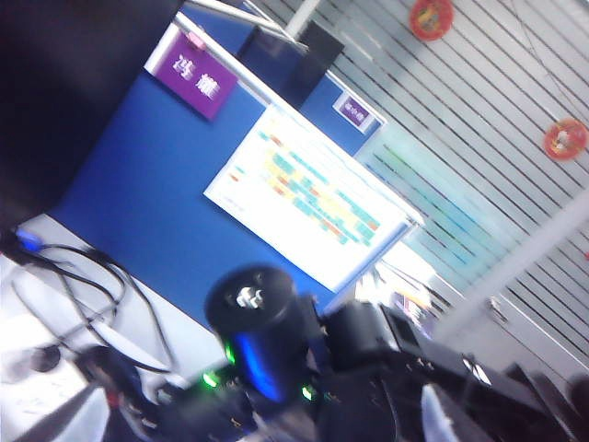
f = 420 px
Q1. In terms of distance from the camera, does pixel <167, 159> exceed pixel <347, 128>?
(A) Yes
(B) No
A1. (B)

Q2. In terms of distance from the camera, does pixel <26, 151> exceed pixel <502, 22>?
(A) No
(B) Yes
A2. (A)

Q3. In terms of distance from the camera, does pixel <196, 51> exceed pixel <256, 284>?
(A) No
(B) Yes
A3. (B)

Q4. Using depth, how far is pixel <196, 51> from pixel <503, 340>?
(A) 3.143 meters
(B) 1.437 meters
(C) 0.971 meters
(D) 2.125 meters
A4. (D)

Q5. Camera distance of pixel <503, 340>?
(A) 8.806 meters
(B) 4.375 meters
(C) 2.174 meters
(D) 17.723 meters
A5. (C)

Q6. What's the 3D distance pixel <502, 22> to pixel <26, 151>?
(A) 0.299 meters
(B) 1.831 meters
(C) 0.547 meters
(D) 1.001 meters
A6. (B)

